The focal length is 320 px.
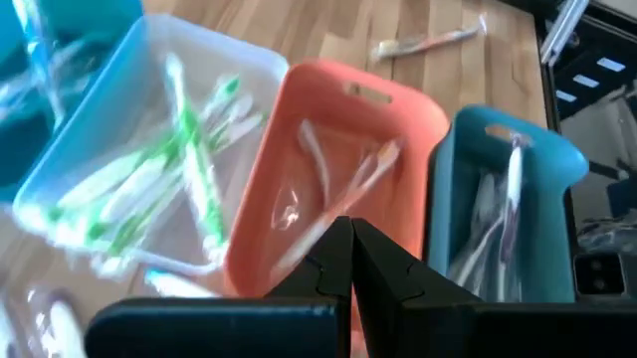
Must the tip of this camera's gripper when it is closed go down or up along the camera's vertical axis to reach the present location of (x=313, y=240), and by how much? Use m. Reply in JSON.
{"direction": "down", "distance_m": 0.024}

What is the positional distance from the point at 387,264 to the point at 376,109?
0.244m

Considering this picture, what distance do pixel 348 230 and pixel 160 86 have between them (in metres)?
0.252

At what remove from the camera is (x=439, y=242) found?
0.784ft

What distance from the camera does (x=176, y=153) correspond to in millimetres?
221

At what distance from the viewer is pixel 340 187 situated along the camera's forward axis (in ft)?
0.957

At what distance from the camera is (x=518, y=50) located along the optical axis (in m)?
0.468

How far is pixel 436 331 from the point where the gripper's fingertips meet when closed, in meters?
0.065

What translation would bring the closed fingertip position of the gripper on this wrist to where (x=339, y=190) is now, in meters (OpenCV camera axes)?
(0.007, -0.011, 0.178)

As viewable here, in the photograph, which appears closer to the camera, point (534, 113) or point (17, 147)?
point (17, 147)

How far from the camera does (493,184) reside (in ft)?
1.086

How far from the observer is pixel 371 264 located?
0.247 feet

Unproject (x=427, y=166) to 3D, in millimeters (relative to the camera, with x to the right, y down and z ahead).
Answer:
(94, -13, 282)

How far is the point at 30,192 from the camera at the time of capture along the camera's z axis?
0.187 metres

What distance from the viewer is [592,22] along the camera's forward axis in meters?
0.510

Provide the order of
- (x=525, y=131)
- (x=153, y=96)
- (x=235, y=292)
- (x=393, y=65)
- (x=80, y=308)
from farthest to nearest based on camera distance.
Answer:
(x=393, y=65) → (x=525, y=131) → (x=153, y=96) → (x=80, y=308) → (x=235, y=292)

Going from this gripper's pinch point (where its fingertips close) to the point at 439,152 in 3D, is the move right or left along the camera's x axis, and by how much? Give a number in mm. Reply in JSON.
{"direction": "right", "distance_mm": 92}

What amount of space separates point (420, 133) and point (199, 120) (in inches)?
7.46

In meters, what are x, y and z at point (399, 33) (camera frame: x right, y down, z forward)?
(0.103, -0.194, 0.419)

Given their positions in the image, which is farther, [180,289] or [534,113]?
[534,113]

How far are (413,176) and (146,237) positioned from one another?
0.217 meters

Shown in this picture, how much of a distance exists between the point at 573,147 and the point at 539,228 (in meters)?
0.081

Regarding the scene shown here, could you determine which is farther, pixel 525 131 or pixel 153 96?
pixel 525 131

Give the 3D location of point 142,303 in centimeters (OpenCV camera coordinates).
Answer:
(-2.0, 1.4, 3.5)

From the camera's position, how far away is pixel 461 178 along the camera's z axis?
1.105 ft

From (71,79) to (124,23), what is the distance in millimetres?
69

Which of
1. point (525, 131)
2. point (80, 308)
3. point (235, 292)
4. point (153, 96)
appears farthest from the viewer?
point (525, 131)
